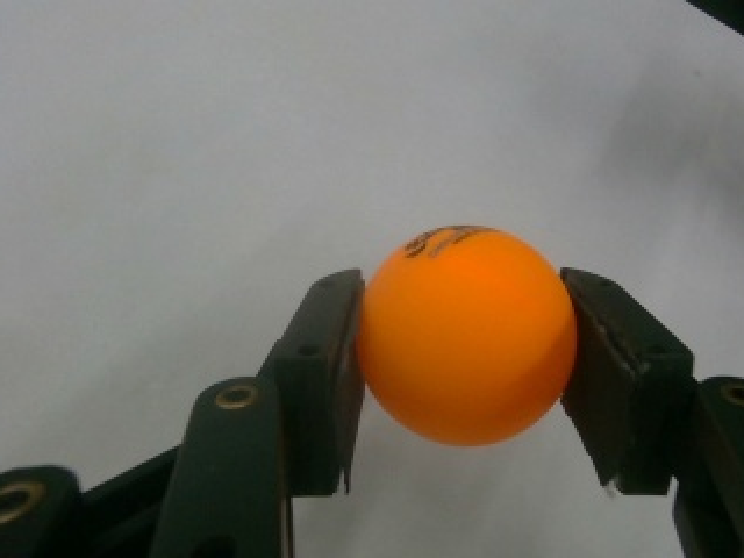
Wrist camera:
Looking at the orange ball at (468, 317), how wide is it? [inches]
1.3in.
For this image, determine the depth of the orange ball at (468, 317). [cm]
7.1cm.
